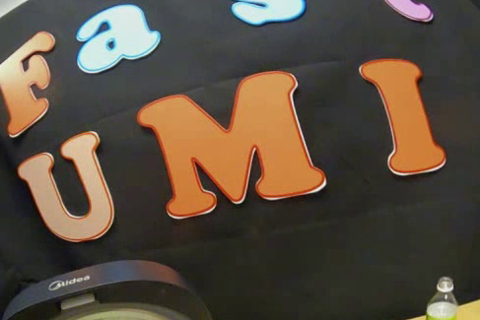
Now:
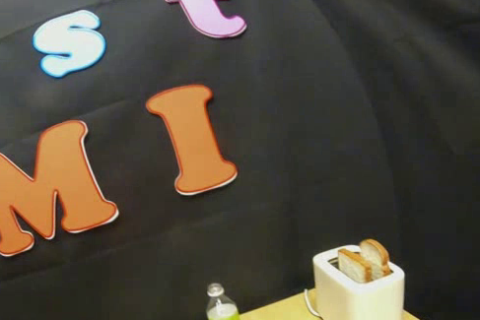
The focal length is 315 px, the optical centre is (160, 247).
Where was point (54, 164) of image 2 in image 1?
[256, 117]
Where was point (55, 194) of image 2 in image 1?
[253, 151]
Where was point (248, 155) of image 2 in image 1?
[452, 143]
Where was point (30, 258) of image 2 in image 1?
[203, 224]
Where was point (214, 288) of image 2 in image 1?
[444, 283]
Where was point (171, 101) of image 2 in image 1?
[383, 71]
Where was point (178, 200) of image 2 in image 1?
[389, 179]
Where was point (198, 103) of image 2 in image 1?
[410, 79]
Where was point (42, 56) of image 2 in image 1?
[232, 2]
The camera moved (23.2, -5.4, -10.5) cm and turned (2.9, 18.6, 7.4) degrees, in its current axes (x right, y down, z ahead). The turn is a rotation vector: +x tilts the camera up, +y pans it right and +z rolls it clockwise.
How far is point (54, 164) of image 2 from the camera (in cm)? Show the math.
Match in image 1: (256, 117)
Lens distortion: too large to triangulate
Depth by eye: about 74.4 cm
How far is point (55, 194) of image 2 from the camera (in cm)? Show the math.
Match in image 1: (253, 151)
Lens distortion: too large to triangulate
Depth by eye: about 76.7 cm
